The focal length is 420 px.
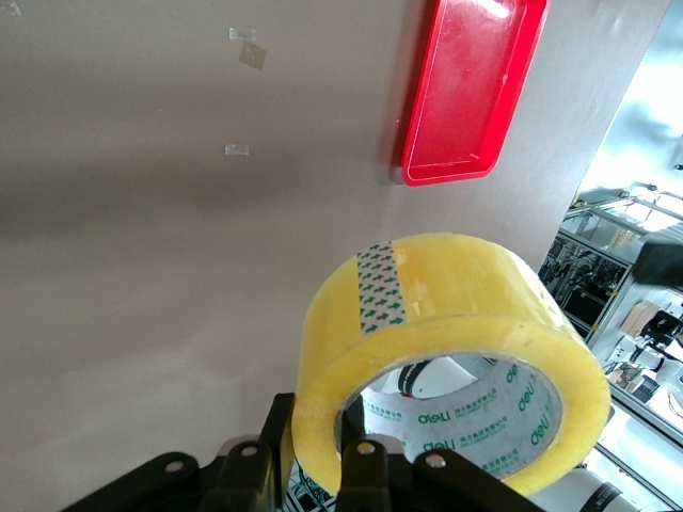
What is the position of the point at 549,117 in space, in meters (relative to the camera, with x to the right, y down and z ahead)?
(0.464, -0.325, 0.933)

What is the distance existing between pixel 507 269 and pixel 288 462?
3.91 inches

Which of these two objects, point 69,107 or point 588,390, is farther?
point 69,107

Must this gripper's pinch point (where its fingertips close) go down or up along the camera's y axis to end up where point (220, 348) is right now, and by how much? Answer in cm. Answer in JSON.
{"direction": "down", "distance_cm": 8.3}

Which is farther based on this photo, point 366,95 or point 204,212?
point 366,95

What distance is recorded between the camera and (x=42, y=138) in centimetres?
40.2

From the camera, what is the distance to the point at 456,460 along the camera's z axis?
109 millimetres

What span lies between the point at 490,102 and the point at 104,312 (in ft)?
2.391

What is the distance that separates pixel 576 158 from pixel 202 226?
1031 mm

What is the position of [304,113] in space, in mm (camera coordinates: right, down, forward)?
(-55, -200, 561)

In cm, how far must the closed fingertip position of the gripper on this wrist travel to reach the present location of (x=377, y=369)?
5.4

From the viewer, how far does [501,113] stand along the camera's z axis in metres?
0.789

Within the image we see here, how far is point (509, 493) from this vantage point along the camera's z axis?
9.6cm

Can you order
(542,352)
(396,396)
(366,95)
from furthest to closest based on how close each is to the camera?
(366,95) > (396,396) > (542,352)

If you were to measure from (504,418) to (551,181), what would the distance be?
1090mm

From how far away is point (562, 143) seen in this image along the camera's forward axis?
3.398 feet

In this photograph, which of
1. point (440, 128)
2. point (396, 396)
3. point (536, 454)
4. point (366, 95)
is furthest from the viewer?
point (440, 128)

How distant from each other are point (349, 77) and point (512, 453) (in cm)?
53.2

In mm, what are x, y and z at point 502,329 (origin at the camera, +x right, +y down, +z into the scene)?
(44, 19, 117)

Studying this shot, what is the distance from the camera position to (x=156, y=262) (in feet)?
1.770

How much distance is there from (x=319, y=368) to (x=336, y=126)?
0.527 meters

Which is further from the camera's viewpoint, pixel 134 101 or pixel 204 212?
pixel 204 212

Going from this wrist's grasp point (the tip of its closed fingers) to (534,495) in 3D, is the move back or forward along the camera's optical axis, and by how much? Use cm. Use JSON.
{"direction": "forward", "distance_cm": 18.3}

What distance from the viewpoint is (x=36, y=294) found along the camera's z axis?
0.470 meters

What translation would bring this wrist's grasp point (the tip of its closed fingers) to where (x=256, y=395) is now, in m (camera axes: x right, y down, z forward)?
(-0.162, 0.200, 0.640)

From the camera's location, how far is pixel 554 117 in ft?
3.113

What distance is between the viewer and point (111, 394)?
0.600 m
